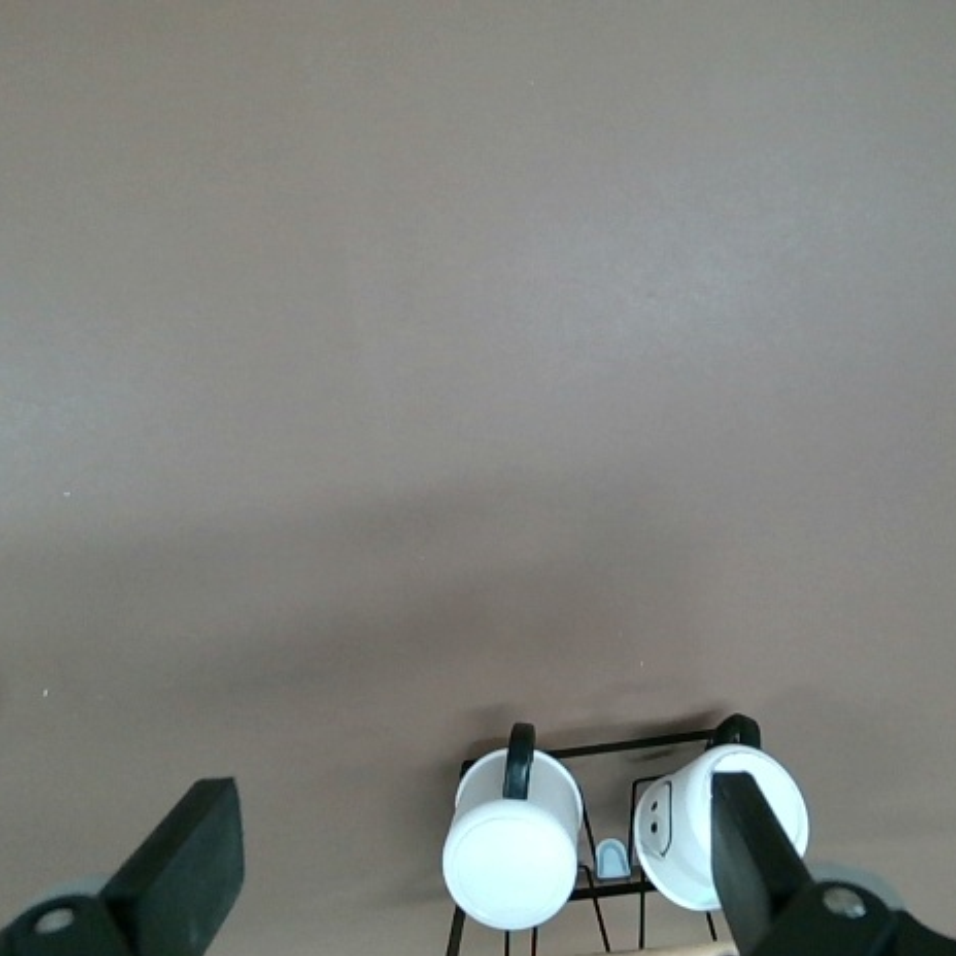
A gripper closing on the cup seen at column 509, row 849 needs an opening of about 8.2 centimetres.
